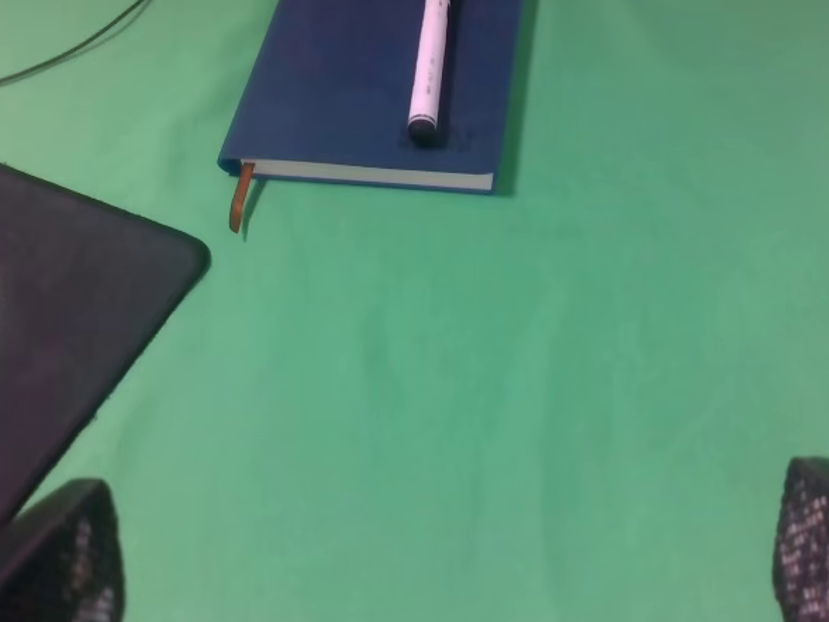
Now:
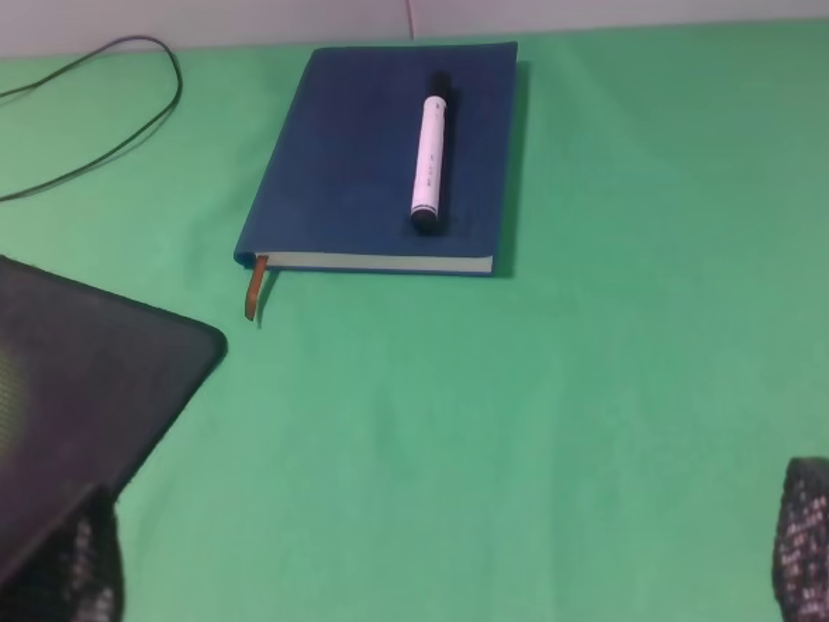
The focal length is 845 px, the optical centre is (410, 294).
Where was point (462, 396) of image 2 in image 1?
[456, 321]
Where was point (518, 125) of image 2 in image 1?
[526, 28]
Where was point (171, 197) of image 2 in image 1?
[151, 94]
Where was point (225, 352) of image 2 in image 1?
[208, 265]
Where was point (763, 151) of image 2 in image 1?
[786, 66]
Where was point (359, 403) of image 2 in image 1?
[348, 324]
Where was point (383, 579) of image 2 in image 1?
[369, 507]
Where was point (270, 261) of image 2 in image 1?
[257, 168]
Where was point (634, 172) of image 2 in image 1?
[647, 84]
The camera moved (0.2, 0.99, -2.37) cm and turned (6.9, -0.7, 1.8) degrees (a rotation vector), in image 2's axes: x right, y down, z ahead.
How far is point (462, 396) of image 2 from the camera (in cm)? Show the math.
Match in image 1: (456, 321)
Lens distortion: small
Without the rotation = (456, 321) rotated by (-6.9, 0.7, -1.8) degrees = (469, 422)
Parallax in y = 422 - 396 = 26 px
Pixels from centre = 422 - 294 = 128 px
Depth = (focal length * move down - pixels from centre * move ahead) / parallax = (845 * 0.99 - 128 * (-2.37)) / 26 = (836.55 - (-303.36)) / 26 = 1139.91 / 26 = 43.8 cm
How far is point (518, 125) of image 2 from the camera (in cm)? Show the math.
Match in image 1: (526, 28)
Lens distortion: small
Without the rotation = (526, 28) rotated by (-6.9, 0.7, -1.8) degrees = (526, 132)
Parallax in x = 526 - 518 = 8 px, too small to triangulate
Depth ≈ 59.3 cm
